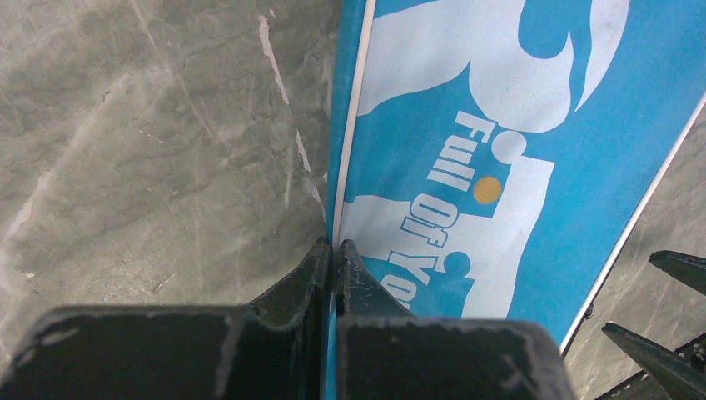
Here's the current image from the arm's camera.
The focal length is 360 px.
is the surface at x=24, y=325 closer than 20 cm to the camera

Yes

What's the length of the vector from the surface at x=24, y=325 to the surface at x=124, y=85?

Approx. 9.5 cm

distance camera the surface at x=124, y=85

Approx. 11.6 cm

The surface at x=504, y=329 and the surface at x=62, y=27: which one is nearer to the camera?

The surface at x=504, y=329

